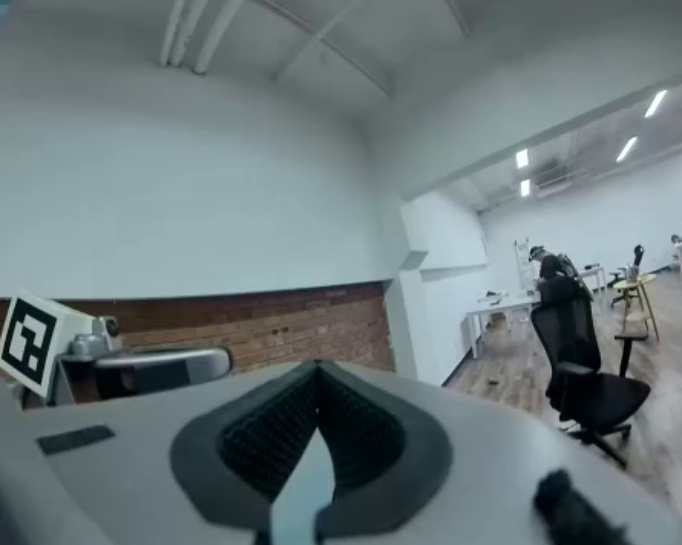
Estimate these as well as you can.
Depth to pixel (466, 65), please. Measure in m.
About 1.496 metres.

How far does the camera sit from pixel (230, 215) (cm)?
About 107.0 centimetres.

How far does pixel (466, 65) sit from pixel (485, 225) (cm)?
About 583.9 centimetres.

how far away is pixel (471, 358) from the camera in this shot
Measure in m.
About 3.625 metres.

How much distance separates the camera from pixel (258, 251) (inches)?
About 45.6 inches.

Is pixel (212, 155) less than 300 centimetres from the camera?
Yes.

